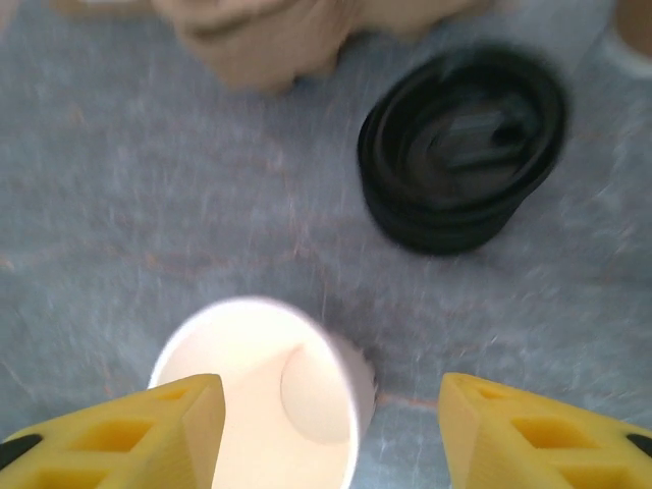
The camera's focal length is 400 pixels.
the move, not forward, that aims the claw at the cup @ x=265, y=397, in cm? Round it. Count right and down as positive.
(-4, +12)
Along the gripper's axis, how far is the cup @ x=265, y=397 ahead of the jaws, in cm? Round it.
11
